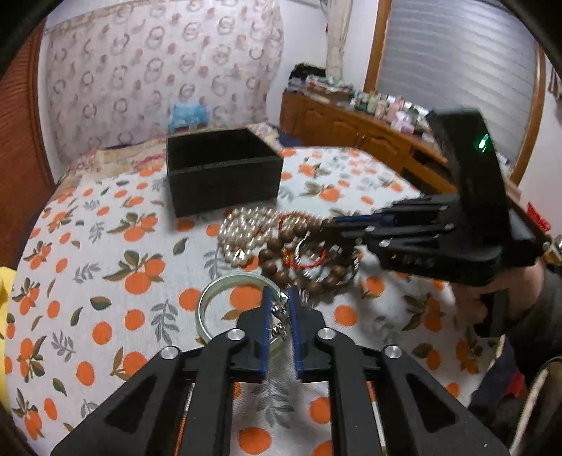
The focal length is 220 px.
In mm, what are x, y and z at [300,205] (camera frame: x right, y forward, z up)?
(25, 267, 42)

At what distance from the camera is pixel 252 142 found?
0.962ft

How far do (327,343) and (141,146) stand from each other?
4.775ft

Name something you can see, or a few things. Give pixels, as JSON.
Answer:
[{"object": "shuttered window", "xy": [457, 63]}, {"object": "jade bangle", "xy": [224, 281]}, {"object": "silver hairpin", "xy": [278, 320]}]

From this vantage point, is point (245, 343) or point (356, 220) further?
point (356, 220)

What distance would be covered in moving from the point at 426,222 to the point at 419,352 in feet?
0.38

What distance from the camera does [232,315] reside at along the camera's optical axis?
15.4cm

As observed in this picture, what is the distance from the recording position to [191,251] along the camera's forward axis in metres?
0.19

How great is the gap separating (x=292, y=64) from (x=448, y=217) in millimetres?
2412

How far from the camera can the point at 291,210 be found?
0.26 metres

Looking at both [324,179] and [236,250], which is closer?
[236,250]

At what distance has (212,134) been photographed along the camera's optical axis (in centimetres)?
28.4

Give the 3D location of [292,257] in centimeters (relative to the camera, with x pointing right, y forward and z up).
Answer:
(1.0, 19.1, -1.7)

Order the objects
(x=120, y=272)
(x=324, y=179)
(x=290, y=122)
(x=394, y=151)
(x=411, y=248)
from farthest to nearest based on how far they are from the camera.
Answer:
1. (x=290, y=122)
2. (x=394, y=151)
3. (x=324, y=179)
4. (x=120, y=272)
5. (x=411, y=248)

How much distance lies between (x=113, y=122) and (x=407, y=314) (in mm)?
2242

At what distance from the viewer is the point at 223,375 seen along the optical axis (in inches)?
2.25

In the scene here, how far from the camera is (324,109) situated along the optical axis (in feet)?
5.13

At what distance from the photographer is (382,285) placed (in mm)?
193
